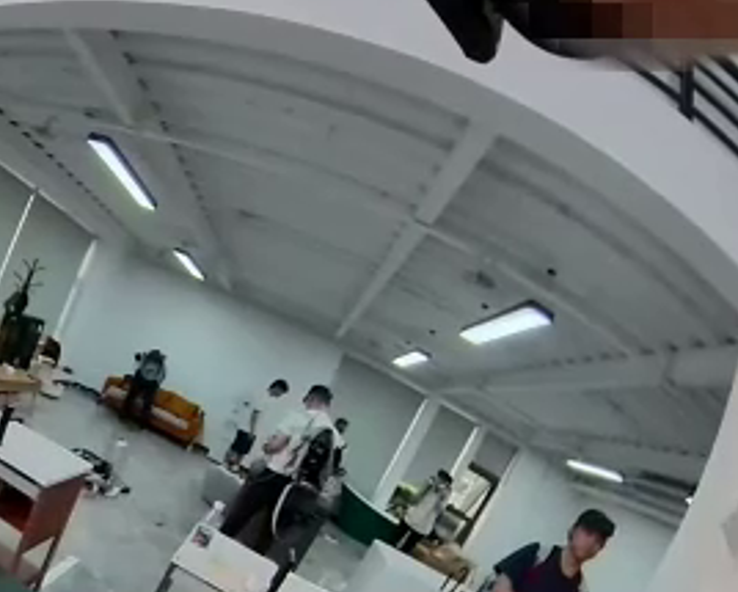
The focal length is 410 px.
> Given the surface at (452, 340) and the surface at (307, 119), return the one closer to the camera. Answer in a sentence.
Comparing how far the surface at (452, 340) and the surface at (307, 119) are from the camera, the nearer is the surface at (307, 119).
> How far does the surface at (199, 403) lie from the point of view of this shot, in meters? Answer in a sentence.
In this image, the depth of the surface at (199, 403) is roughly 4.77 m.
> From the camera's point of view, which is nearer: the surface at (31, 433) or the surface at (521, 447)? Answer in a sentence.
Depth-wise, of the surface at (31, 433) and the surface at (521, 447), the nearer is the surface at (31, 433).
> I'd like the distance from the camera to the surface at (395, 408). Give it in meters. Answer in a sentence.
The distance from the camera to the surface at (395, 408) is 5.31 m.
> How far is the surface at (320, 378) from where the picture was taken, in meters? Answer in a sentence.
In camera coordinates, the surface at (320, 378) has a depth of 5.19 m.
